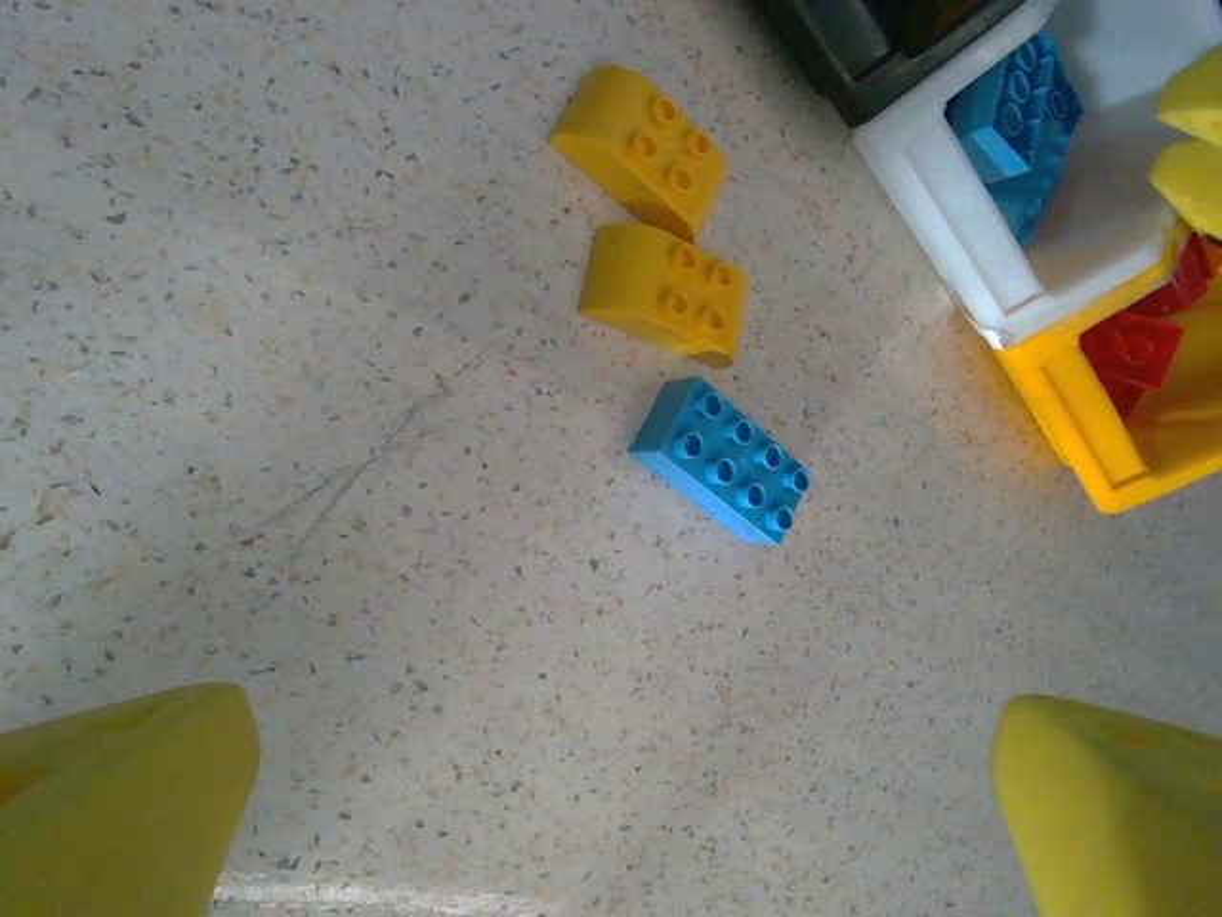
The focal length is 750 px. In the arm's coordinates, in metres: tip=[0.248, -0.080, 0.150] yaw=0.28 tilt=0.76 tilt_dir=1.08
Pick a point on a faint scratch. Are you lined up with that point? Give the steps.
Faint scratch: at (365, 467)
Where the gripper would land if lowered vertically: (353, 596)
Offset right in the image ≈ 0.003 m
Offset up in the image ≈ 0.037 m
Image right, in the arm's axes = (cos(yaw), sin(yaw)) = (cos(0.28), sin(0.28)) = (0.961, 0.276)
Image up, in the arm's axes = (-sin(yaw), cos(yaw)) = (-0.276, 0.961)
Move = offset right × image right + offset up × image up = 0.003 × (0.961, 0.276) + 0.037 × (-0.276, 0.961) = (-0.007, 0.036) m
Goal = tip + move = (0.248, -0.080) + (-0.007, 0.036) = (0.241, -0.044) m
Distance to move = √((-0.007)² + 0.036²) = 0.037 m
Lined up (within 0.02 m)? 0.037 ≥ 0.02, so no
